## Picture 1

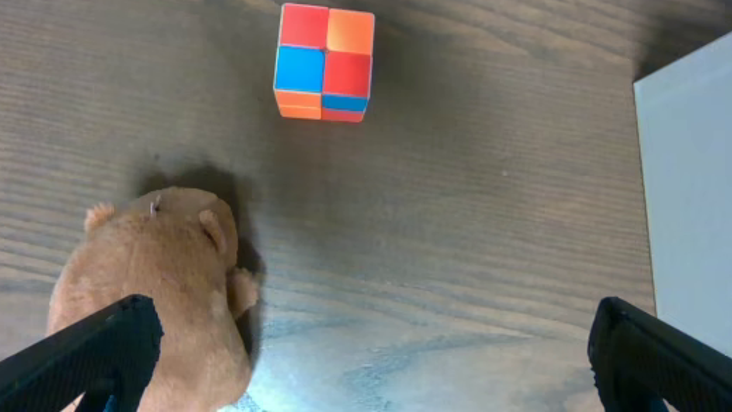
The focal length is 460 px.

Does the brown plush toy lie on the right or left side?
left
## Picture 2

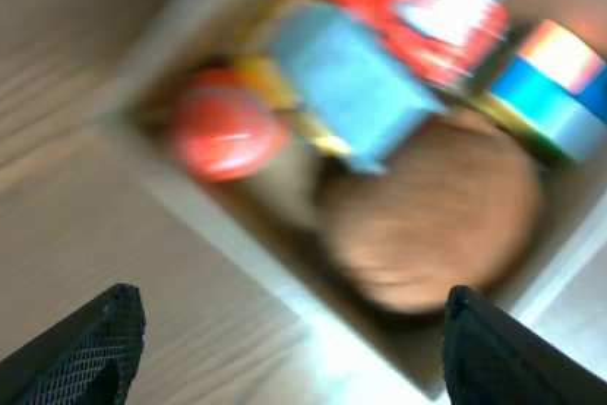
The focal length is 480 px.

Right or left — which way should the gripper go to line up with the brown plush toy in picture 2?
right
